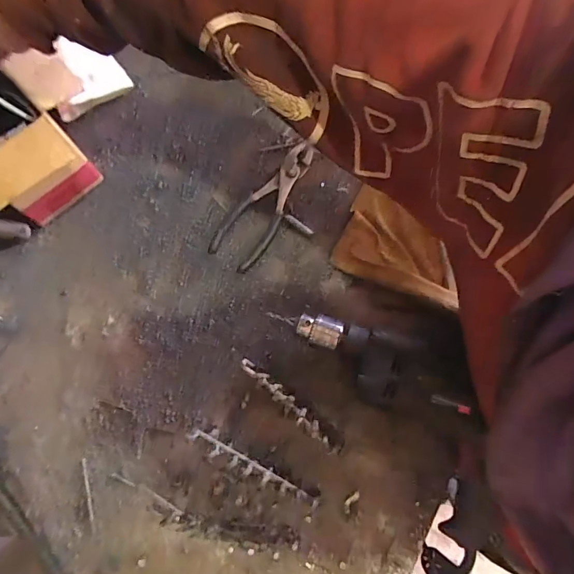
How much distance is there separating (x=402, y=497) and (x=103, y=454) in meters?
0.35

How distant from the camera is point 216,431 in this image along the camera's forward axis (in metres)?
0.49

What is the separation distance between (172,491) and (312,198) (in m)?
0.41

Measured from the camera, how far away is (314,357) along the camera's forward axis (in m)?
0.52

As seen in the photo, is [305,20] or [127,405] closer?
[305,20]

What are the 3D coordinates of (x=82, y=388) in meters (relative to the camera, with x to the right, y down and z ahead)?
(-0.251, 0.124, 0.504)

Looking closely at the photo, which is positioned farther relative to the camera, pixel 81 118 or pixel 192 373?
pixel 81 118

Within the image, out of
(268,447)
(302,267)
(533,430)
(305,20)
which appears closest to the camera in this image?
(533,430)

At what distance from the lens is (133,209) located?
0.57 meters

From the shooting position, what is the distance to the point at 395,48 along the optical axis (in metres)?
0.25

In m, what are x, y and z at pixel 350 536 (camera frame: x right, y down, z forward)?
(0.070, 0.276, 0.455)

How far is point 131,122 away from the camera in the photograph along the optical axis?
594mm

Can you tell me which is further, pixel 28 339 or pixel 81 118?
pixel 81 118

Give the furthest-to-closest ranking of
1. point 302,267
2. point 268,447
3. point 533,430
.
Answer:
point 302,267, point 268,447, point 533,430

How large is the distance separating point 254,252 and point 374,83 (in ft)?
1.05

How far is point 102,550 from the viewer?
450 mm

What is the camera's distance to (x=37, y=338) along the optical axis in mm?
509

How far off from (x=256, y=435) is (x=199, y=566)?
14.7 cm

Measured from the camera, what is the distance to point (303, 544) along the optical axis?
454mm

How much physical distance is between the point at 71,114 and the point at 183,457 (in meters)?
0.50

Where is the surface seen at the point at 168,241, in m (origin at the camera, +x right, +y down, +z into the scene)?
(-0.165, -0.064, 0.574)

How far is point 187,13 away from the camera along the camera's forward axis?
31.2 centimetres

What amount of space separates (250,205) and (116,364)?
0.27 meters
